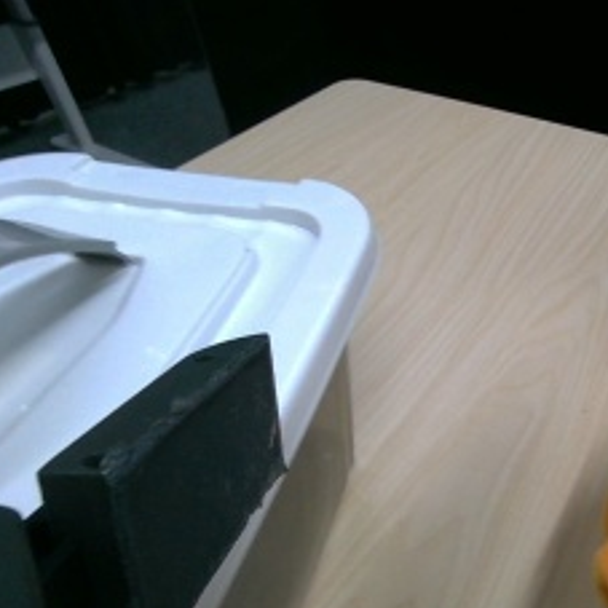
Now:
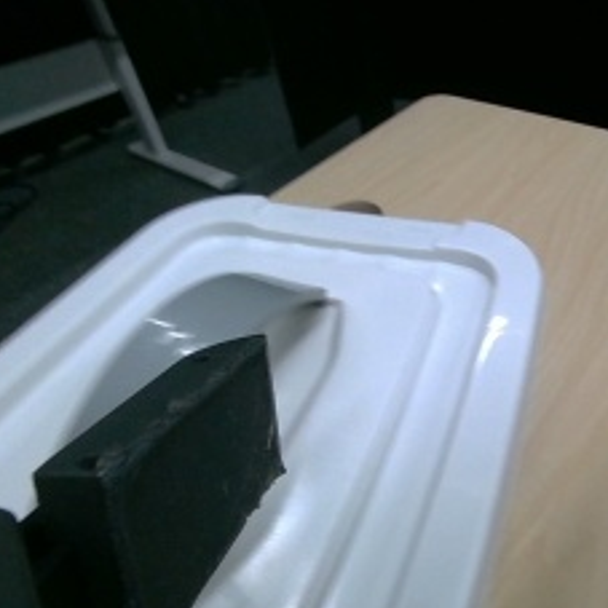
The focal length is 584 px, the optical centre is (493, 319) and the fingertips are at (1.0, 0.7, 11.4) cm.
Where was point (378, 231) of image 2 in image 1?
[208, 190]
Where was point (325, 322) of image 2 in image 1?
[123, 280]
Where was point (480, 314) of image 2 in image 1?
[296, 272]
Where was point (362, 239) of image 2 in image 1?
[188, 198]
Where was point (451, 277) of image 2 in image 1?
[278, 237]
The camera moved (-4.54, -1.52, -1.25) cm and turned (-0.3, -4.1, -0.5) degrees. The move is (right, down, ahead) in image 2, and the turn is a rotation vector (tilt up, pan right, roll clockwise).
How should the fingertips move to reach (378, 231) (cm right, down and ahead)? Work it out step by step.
Match in image 1: (208, 190)
Lens distortion: small
Corrected for the turn = (208, 190) rotated by (0.3, 4.1, 0.5) degrees = (259, 189)
Parallax in x = 259 - 378 = -119 px
Pixels from centre = 259 - 493 = -234 px
Depth = (focal length * move right - pixels from centre * move ahead) / parallax = (584 * (-4.54) - (-234) * (-1.25)) / (-119) = (-2651.36 - 292.5) / (-119) = -2943.86 / (-119) = 24.7 cm
Right of the camera = (x - centre x) * depth / focal length = (378 - 493) * 24.7 / 584 = -4.9 cm
Down from the camera = (y - centre y) * depth / focal length = (231 - 319) * 24.7 / 584 = -3.7 cm
From the fingertips = (right, down, depth) - fingertips = (-4.9, -3.7, 24.7) - (1.0, 0.7, 11.4) = (-5.9, -4.4, 13.3) cm
Between the fingers? no
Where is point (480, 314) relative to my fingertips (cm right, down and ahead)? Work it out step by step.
Match in image 1: (296, 272)
Lens distortion: small
Corrected for the turn = (296, 272) rotated by (0.3, 4.1, 0.5) degrees = (342, 268)
Parallax in x = 342 - 480 = -138 px
Pixels from centre = 342 - 493 = -151 px
Depth = (focal length * move right - pixels from centre * move ahead) / parallax = (584 * (-4.54) - (-151) * (-1.25)) / (-138) = (-2651.36 - 188.75) / (-138) = -2840.11 / (-138) = 20.6 cm
Right of the camera = (x - centre x) * depth / focal length = (480 - 493) * 20.6 / 584 = -0.5 cm
Down from the camera = (y - centre y) * depth / focal length = (314 - 319) * 20.6 / 584 = -0.2 cm
From the fingertips = (right, down, depth) - fingertips = (-0.5, -0.2, 20.6) - (1.0, 0.7, 11.4) = (-1.5, -0.9, 9.2) cm
Between the fingers? no
